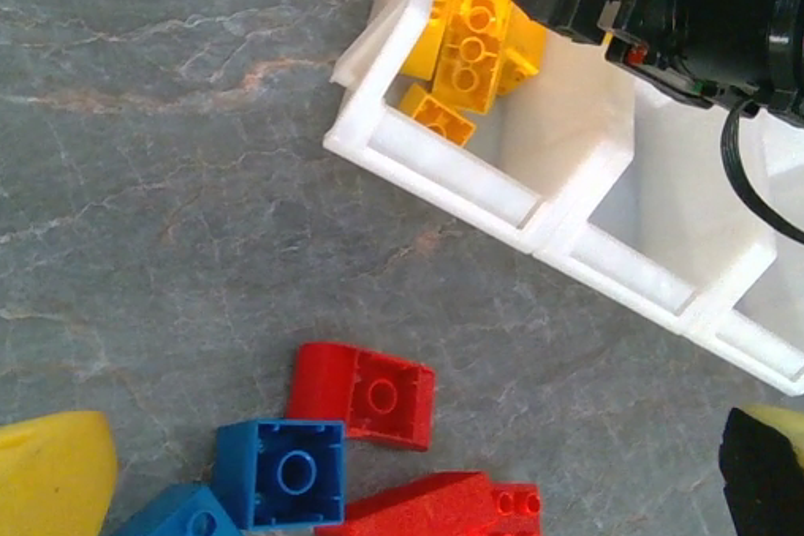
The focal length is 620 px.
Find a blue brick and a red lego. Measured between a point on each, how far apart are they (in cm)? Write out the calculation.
Blue brick: pixel (277, 473), depth ≈ 19.4 cm
Red lego: pixel (379, 394), depth ≈ 25.0 cm
Offset across the image ≈ 3.1 cm
Depth offset = 25.0 - 19.4 = 5.6 cm
Straight-line distance = sqrt(offset across the image^2 + depth offset^2) = sqrt(3.1^2 + 5.6^2) = 6.4 cm
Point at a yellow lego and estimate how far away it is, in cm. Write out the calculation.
Location: (415, 98)
Edges: (406, 95), (469, 137)
Size in pixels = sqrt((469 - 406)^2 + (137 - 95)^2) = 76 px
True size ≈ 3.8 cm
Distance from the camera = focal length * true size / size in pixels = 620 * 3.8 / 76 = 31.0 cm
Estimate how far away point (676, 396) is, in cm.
38.1
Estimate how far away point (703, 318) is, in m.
0.353
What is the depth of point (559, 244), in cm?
30.9
